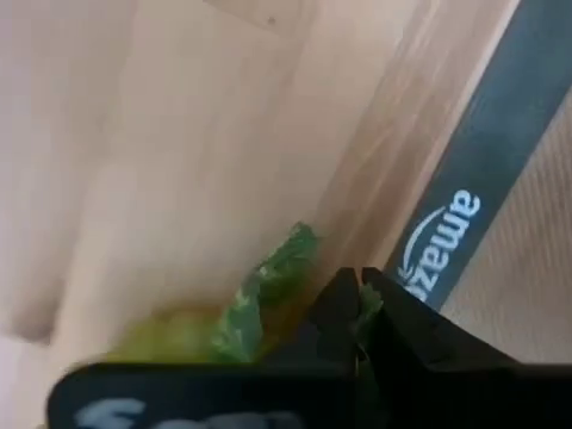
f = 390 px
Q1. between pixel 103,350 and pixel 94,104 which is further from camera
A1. Pixel 103,350.

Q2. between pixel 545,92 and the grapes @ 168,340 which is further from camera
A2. The grapes @ 168,340.

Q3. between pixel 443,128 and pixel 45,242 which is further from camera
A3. Pixel 45,242.

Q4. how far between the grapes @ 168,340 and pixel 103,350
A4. 32 mm.

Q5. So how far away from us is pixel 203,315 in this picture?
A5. 132 mm.

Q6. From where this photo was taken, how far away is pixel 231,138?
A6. 115 mm.

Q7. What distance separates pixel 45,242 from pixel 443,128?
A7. 130 mm.

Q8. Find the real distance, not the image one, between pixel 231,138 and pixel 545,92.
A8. 91 mm.

